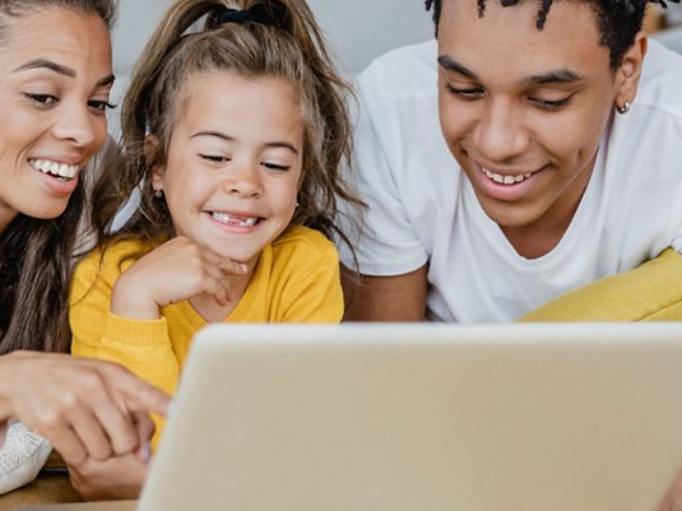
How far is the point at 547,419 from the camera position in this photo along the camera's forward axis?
36.8 inches

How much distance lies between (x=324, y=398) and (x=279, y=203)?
1.83 feet

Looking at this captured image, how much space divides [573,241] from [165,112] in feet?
1.49

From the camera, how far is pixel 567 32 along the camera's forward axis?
133 cm

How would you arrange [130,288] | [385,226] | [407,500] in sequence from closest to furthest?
[407,500] < [130,288] < [385,226]

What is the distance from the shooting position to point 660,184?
1.53 metres

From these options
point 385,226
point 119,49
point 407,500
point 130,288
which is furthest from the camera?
point 119,49

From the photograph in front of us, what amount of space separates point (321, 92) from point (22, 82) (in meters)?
0.33

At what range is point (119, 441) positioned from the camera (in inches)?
39.1

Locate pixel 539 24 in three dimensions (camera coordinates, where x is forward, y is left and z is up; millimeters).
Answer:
(1312, -179, 209)

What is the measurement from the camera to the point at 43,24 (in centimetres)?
138

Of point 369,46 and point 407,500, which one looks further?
point 369,46

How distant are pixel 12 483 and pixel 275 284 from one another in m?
0.33

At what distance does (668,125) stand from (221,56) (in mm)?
469

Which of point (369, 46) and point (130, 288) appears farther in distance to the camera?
point (369, 46)

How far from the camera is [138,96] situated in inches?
59.9

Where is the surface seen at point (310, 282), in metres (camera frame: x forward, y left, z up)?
(1.47, 0.03, -0.03)

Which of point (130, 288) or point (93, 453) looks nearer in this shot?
point (93, 453)

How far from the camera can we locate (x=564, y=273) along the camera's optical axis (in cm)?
159

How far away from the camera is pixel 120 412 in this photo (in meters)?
0.99

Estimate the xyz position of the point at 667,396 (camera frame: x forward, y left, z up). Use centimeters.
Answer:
(96, -21, -9)

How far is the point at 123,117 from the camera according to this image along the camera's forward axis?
5.00ft

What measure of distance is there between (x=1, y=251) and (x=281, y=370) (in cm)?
74
